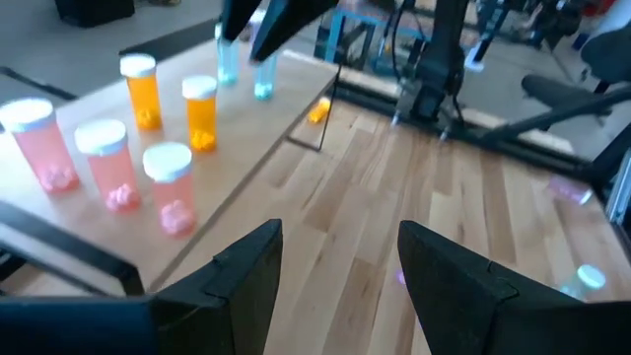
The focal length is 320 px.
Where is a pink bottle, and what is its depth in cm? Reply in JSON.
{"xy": [27, 113], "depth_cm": 19.1}
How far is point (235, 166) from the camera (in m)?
0.285
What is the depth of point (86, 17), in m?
2.521
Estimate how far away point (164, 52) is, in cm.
250.6
